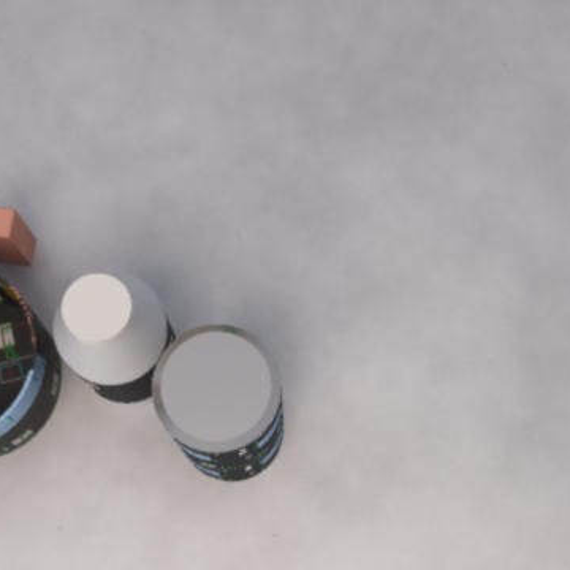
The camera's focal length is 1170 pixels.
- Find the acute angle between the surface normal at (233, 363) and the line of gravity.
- Around 0 deg
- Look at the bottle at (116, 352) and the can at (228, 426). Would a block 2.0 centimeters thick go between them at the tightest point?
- No
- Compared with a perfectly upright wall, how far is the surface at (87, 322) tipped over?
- Around 90 deg
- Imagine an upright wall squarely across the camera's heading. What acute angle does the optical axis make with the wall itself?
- Around 15 deg
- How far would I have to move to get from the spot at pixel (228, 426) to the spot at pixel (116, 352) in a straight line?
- Around 7.6 centimeters
